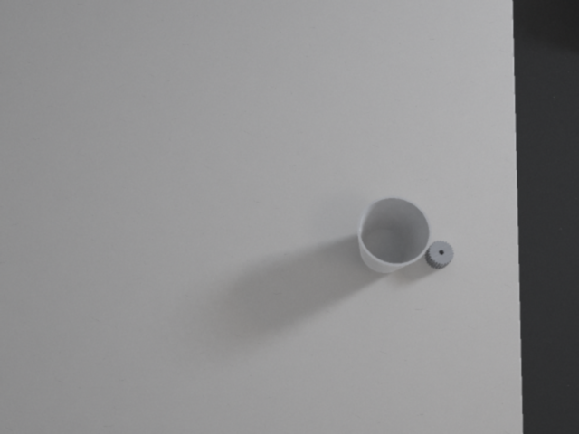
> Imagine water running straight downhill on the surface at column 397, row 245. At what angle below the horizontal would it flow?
0°
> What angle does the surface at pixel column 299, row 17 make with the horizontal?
0°
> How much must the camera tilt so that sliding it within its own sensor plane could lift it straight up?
70°
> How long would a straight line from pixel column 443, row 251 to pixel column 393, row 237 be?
6.7cm
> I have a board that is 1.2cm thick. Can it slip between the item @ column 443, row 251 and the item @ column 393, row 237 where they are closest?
yes
